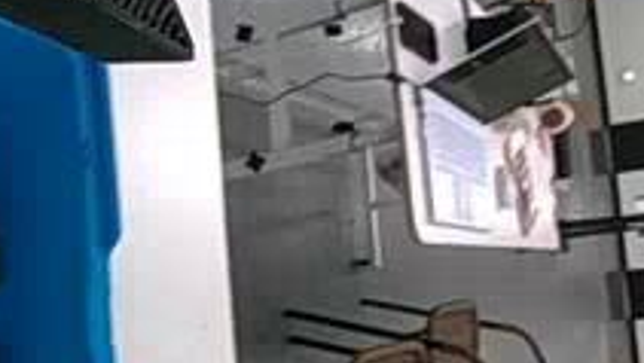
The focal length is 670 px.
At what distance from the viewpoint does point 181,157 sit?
541 mm

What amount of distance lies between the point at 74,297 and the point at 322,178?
6.173 ft

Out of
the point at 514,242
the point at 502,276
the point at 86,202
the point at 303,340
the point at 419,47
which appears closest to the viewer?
the point at 86,202

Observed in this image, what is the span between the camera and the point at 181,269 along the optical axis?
520 mm

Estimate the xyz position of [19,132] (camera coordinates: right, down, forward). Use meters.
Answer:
(-0.161, -0.026, 0.388)

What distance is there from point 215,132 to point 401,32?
2.091 feet

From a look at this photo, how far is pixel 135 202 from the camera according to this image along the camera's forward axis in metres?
0.493

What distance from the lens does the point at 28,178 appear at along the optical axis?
38.4 centimetres

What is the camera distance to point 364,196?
2404 mm

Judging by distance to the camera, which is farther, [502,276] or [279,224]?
[502,276]

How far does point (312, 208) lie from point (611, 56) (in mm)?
5523

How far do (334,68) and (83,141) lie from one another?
6.738 feet

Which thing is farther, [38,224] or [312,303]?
[312,303]

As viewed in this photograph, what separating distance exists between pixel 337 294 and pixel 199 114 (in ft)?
5.582

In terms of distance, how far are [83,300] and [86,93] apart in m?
0.110

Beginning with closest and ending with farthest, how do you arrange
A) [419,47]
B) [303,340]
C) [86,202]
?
[86,202]
[419,47]
[303,340]

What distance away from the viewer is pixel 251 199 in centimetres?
189.7

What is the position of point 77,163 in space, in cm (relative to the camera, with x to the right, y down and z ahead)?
(-12.6, -0.9, 37.3)

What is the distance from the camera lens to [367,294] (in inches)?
94.03

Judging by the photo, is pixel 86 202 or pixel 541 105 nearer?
pixel 86 202

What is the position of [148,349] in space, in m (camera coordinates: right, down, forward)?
(-0.119, 0.118, 0.480)

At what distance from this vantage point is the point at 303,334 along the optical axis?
200.8 cm

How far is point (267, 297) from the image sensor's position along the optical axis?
188.5cm
